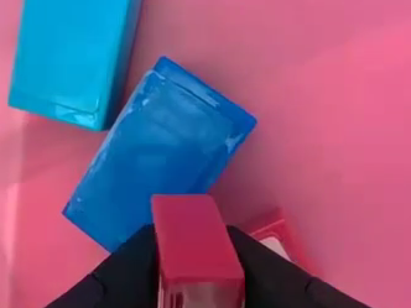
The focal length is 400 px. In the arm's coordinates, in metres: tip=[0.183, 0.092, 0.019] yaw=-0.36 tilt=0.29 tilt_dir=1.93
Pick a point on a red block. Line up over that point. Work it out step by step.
Red block: at (189, 255)
Going straight down, the gripper lands at: (186, 242)
Gap right in the image ≈ 0.003 m
Gap up in the image ≈ 0.004 m
Image right, in the arm's axes = (cos(yaw), sin(yaw)) = (cos(-0.36), sin(-0.36)) = (0.936, -0.352)
Image up, in the arm's axes = (-sin(yaw), cos(yaw)) = (0.352, 0.936)
Move = gap right × image right + gap up × image up = 0.003 × (0.936, -0.352) + 0.004 × (0.352, 0.936) = (0.004, 0.003) m
Target = tip + move = (0.183, 0.092) + (0.004, 0.003) = (0.187, 0.095) m
Distance to move = √(0.004² + 0.003²) = 0.005 m
Lined up already (within 0.02 m)? 0.005 < 0.02, so yes
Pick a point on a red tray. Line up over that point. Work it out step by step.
Red tray: at (369, 131)
Going straight down, the gripper lands at: (186, 242)
Gap right in the image ≈ 0.054 m
Gap up in the image ≈ 0.029 m
Image right, in the arm's axes = (cos(yaw), sin(yaw)) = (cos(-0.36), sin(-0.36)) = (0.936, -0.352)
Image up, in the arm's axes = (-sin(yaw), cos(yaw)) = (0.352, 0.936)
Move = gap right × image right + gap up × image up = 0.054 × (0.936, -0.352) + 0.029 × (0.352, 0.936) = (0.061, 0.008) m
Target = tip + move = (0.183, 0.092) + (0.061, 0.008) = (0.244, 0.100) m
Distance to move = √(0.061² + 0.008²) = 0.062 m
Lined up already (within 0.02 m)? 0.062 ≥ 0.02, so no
